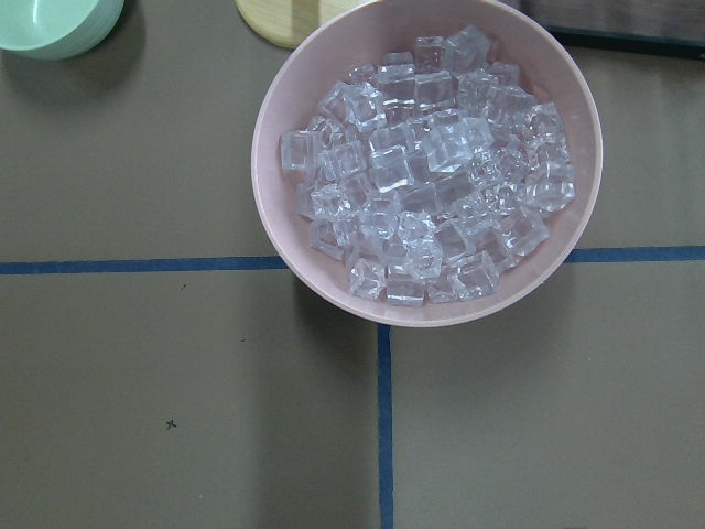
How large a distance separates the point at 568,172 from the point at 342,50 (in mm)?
161

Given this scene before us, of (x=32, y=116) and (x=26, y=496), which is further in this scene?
(x=32, y=116)

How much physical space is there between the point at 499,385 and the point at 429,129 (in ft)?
0.615

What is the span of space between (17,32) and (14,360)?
0.274m

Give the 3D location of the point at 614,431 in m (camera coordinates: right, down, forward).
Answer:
(0.182, 0.118, 0.355)

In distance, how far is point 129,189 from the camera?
42.0 centimetres

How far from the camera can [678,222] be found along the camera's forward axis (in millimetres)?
365

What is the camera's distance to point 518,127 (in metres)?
0.324

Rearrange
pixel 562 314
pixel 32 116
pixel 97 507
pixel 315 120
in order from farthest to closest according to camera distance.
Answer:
pixel 32 116 → pixel 97 507 → pixel 562 314 → pixel 315 120

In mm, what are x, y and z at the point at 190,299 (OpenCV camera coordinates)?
(-130, 29, 403)

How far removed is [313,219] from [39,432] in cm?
28.7

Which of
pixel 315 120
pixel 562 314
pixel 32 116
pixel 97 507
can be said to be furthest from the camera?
pixel 32 116

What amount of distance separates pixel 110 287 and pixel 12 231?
103 millimetres

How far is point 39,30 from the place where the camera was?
43.8 cm

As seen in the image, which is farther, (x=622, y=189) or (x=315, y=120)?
(x=622, y=189)

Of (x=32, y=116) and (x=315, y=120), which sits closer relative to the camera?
(x=315, y=120)

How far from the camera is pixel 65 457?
1.317ft

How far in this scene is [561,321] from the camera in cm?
36.7

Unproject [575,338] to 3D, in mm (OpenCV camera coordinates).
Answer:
(159, 54, 365)

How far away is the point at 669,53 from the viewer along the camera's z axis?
14.77 inches

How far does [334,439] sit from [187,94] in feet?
0.986

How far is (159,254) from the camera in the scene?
0.410 m

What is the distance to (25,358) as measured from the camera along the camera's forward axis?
415 millimetres
